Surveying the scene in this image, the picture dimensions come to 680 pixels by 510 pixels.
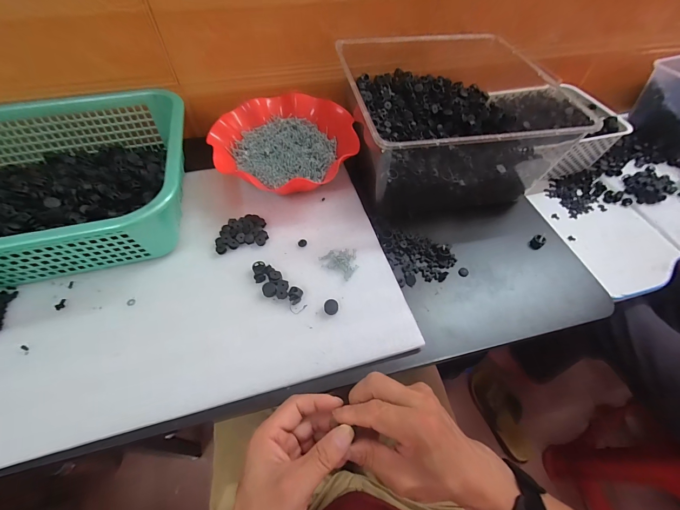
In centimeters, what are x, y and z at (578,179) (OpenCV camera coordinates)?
(56.1, -17.7, 71.5)

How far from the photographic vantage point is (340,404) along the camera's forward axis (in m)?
0.28

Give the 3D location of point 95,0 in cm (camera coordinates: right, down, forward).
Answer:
(-33.3, -34.7, 41.4)

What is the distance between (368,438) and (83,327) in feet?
1.12

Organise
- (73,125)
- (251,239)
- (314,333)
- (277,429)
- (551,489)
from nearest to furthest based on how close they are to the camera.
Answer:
1. (277,429)
2. (314,333)
3. (251,239)
4. (73,125)
5. (551,489)

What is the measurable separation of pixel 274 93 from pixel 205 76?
12.1cm

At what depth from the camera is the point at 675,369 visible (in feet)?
1.97

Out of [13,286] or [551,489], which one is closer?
[13,286]

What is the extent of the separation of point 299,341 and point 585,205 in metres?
0.71

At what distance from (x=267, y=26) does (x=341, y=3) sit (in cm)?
12.6

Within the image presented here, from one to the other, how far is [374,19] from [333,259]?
434 millimetres

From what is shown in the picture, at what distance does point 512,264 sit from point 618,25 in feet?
2.68

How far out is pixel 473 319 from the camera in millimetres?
377

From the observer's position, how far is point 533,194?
69.8 cm

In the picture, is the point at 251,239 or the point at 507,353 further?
the point at 507,353

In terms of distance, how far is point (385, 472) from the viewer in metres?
0.25

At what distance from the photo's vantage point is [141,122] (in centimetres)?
50.3

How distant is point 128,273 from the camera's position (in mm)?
394

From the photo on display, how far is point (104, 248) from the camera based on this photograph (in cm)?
35.4

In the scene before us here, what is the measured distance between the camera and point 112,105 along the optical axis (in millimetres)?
480

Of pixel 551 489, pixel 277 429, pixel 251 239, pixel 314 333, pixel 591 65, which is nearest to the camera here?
pixel 277 429

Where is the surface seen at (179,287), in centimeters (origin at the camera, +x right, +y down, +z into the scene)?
(-20.1, 4.1, 38.1)
